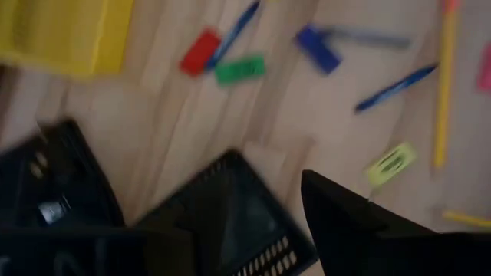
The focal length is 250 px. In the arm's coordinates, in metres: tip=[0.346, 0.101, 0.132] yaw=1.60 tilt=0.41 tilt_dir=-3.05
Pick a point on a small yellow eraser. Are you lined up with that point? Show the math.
Small yellow eraser: pixel (397, 159)
Going straight down, the gripper lands at: (261, 168)
Error right in the image ≈ 0.135 m
Error up in the image ≈ 0.008 m
Image right, in the arm's axes = (cos(yaw), sin(yaw)) = (cos(1.60), sin(1.60)) = (-0.029, 1.000)
Image up, in the arm's axes = (-sin(yaw), cos(yaw)) = (-1.000, -0.029)
Move = error right × image right + error up × image up = 0.135 × (-0.029, 1.000) + 0.008 × (-1.000, -0.029) = (-0.012, 0.135) m
Target = tip + move = (0.346, 0.101) + (-0.012, 0.135) = (0.334, 0.236) m
Length of the move = √((-0.012)² + 0.135²) = 0.136 m
Lined up (within 0.02 m)? 0.136 ≥ 0.02, so no
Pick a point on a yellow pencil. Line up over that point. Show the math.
Yellow pencil: pixel (447, 31)
Going straight down, the gripper lands at: (261, 168)
Error right in the image ≈ 0.187 m
Error up in the image ≈ 0.135 m
Image right, in the arm's axes = (cos(yaw), sin(yaw)) = (cos(1.60), sin(1.60)) = (-0.029, 1.000)
Image up, in the arm's axes = (-sin(yaw), cos(yaw)) = (-1.000, -0.029)
Move = error right × image right + error up × image up = 0.187 × (-0.029, 1.000) + 0.135 × (-1.000, -0.029) = (-0.140, 0.183) m
Target = tip + move = (0.346, 0.101) + (-0.140, 0.183) = (0.206, 0.284) m
Length of the move = √((-0.140)² + 0.183²) = 0.230 m
Lined up to begin with (within 0.02 m)? 0.230 ≥ 0.02, so no
